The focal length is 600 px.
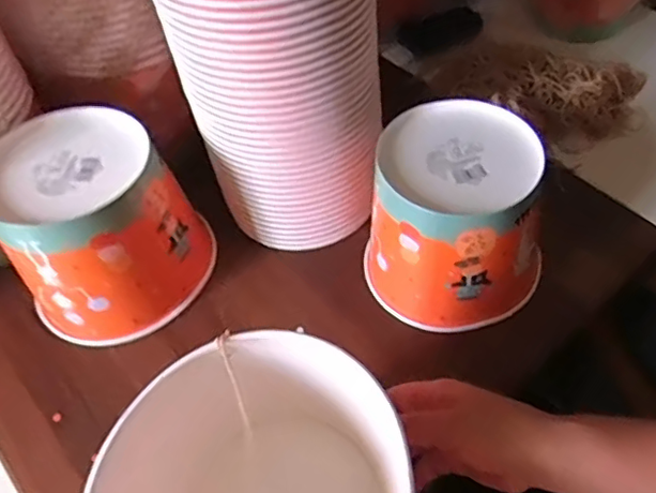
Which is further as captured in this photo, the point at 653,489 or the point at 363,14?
the point at 363,14

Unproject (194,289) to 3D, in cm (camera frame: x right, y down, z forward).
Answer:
(-11.9, 4.0, 56.8)

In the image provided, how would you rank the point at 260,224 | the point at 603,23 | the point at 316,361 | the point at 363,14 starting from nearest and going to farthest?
the point at 316,361 < the point at 363,14 < the point at 260,224 < the point at 603,23

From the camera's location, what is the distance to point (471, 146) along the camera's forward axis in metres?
0.474

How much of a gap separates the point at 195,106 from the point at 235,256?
0.484 ft

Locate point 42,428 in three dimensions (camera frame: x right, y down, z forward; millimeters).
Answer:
(-221, 143, 509)

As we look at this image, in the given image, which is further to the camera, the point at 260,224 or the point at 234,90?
the point at 260,224

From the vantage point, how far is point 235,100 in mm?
483

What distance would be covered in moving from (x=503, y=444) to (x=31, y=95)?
1.589ft

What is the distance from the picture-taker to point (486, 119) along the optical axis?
48.3cm

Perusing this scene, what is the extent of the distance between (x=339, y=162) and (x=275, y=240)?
0.113m

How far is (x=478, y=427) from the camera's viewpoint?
0.361 meters

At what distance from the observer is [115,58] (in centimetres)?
55.9

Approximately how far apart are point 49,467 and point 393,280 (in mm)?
298

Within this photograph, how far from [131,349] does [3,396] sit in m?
0.099

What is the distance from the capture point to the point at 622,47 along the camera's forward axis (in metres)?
0.768

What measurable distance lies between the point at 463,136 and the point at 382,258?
12.2 centimetres

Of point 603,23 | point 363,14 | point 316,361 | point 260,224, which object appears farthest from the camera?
point 603,23

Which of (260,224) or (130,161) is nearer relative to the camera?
(130,161)

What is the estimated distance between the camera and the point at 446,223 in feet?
1.400

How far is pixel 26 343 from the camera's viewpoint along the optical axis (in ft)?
1.822

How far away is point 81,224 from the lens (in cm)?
46.2

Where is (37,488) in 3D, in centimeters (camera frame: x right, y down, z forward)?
(-21.0, 17.8, 47.6)
